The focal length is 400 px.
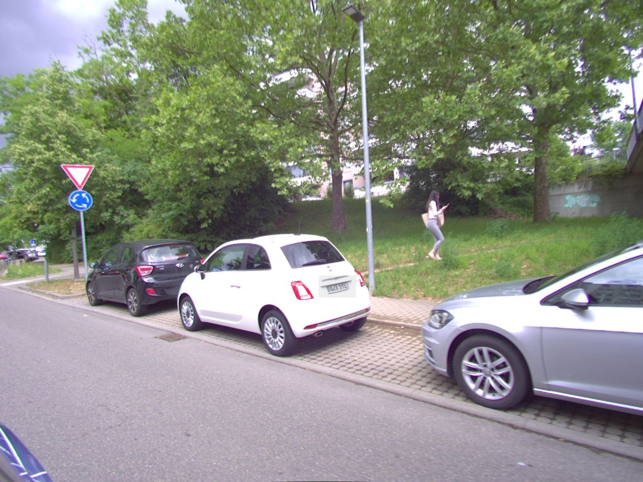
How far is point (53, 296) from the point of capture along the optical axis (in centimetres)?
1155

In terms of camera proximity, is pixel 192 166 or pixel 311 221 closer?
pixel 192 166

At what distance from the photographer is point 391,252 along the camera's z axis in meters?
11.9

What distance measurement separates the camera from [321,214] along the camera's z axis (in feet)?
76.9

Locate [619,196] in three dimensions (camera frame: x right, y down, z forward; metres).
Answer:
(18.60, -2.70, 24.85)

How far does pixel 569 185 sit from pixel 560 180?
8.57ft

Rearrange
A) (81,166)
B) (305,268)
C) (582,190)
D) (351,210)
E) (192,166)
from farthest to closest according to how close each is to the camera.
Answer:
(582,190)
(351,210)
(192,166)
(81,166)
(305,268)

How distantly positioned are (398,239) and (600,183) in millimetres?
18800

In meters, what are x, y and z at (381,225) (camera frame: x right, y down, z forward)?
(3.04, -0.76, 20.09)

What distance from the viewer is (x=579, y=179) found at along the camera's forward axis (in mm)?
26038

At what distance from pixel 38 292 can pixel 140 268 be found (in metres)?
6.97

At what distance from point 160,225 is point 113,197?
21.4ft

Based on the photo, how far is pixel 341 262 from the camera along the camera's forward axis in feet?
18.5

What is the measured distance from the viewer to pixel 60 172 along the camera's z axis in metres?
13.6

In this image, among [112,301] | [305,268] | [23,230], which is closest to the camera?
[305,268]

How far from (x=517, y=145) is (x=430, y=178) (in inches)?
454

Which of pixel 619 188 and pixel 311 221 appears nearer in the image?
pixel 311 221

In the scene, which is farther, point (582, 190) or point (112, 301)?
point (582, 190)

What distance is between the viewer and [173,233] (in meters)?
19.2

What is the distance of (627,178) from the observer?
24.6m

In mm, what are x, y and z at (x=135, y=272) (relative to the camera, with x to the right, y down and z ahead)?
(-3687, 611, 7966)

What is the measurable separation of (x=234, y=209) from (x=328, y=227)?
4.92 metres

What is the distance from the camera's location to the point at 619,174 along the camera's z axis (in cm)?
2458
